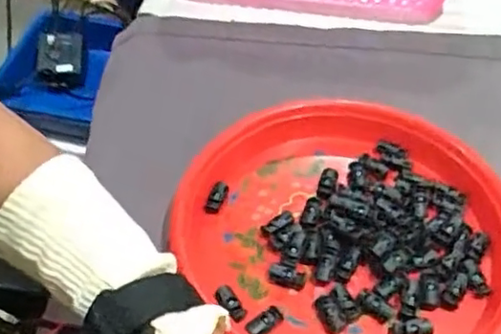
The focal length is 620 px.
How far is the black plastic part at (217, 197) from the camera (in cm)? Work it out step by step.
Edge pixels: (224, 182), (207, 213)
Physical size ≈ 2.8 cm
Size in the image = sqrt((224 - 207)^2 + (213 - 182)^2) = 35 px
Depth = focal length * physical size / size in the image = 620 * 2.8 / 35 = 49.6 cm
